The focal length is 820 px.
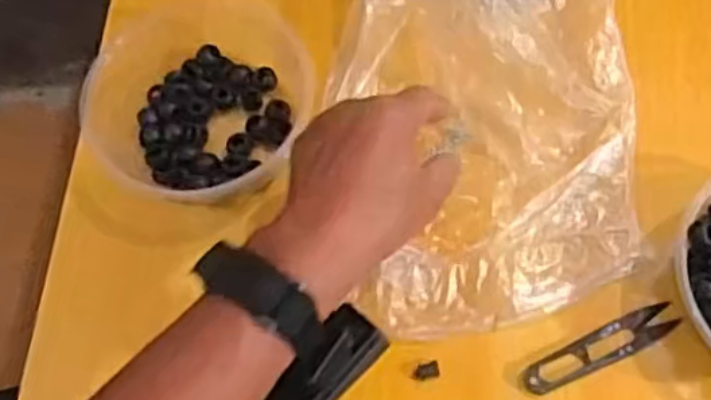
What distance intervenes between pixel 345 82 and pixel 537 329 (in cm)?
21.5

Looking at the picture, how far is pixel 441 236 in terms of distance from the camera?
1.767ft

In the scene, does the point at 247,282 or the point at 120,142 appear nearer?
the point at 247,282

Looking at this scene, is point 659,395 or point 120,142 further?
point 120,142

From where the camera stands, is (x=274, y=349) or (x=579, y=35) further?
(x=579, y=35)

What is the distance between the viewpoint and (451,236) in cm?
53.7

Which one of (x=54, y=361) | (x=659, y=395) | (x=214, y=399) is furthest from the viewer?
(x=54, y=361)

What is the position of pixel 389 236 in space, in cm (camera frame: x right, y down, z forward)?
(1.9, 1.9, 43.7)

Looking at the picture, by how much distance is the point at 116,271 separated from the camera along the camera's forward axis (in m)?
0.555

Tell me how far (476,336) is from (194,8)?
324 mm

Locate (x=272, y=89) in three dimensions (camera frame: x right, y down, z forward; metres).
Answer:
(-0.057, -0.079, 0.593)

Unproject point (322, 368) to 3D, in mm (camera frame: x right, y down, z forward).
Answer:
(-15, 85, 429)

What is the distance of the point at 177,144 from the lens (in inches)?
22.68

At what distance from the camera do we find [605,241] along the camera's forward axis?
20.35 inches

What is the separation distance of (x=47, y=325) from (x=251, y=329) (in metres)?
0.210

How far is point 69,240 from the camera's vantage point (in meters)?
0.566

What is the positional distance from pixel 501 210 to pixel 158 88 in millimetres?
253

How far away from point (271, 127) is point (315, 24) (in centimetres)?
10.0

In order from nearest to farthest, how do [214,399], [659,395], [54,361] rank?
[214,399], [659,395], [54,361]

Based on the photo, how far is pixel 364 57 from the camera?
22.40 inches

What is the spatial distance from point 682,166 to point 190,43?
0.364 metres

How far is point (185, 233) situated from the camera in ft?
1.854

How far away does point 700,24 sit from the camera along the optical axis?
0.571 meters
